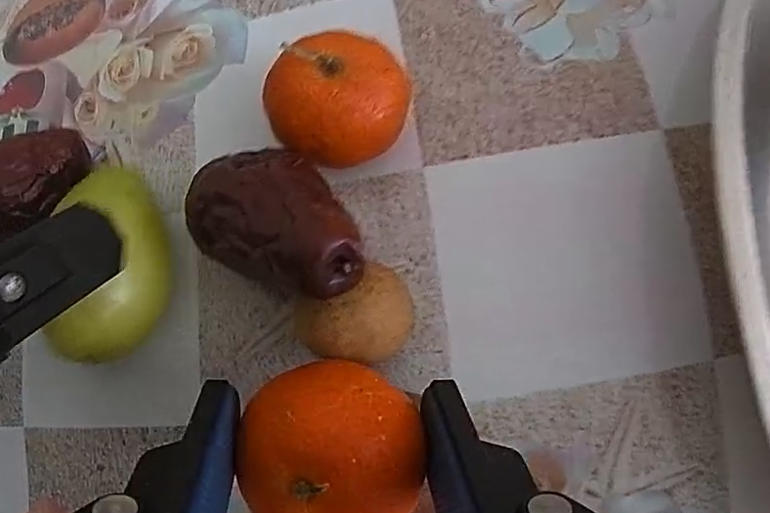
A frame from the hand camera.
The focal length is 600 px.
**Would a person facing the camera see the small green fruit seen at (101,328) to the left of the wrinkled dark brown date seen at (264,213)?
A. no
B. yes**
A

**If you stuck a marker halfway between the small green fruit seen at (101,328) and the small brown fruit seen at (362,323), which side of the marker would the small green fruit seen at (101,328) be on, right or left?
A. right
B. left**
B

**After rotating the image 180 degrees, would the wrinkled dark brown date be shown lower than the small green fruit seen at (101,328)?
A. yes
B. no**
A

